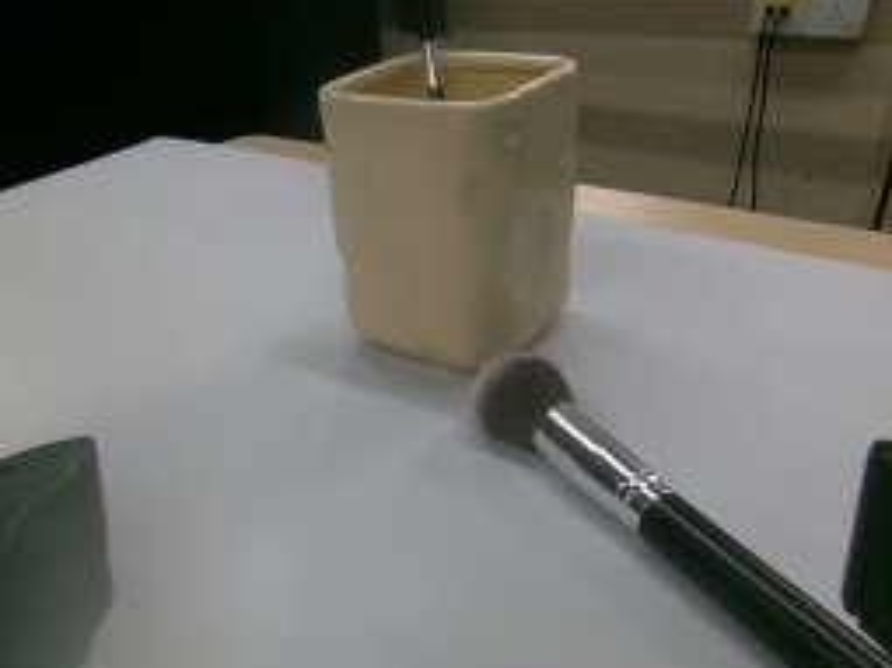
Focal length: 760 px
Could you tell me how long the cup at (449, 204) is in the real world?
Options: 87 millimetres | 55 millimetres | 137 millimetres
137 millimetres
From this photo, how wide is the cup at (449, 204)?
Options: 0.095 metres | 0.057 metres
0.095 metres
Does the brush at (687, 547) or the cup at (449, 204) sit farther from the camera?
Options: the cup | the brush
the cup
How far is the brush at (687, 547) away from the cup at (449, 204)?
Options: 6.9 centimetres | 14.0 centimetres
14.0 centimetres
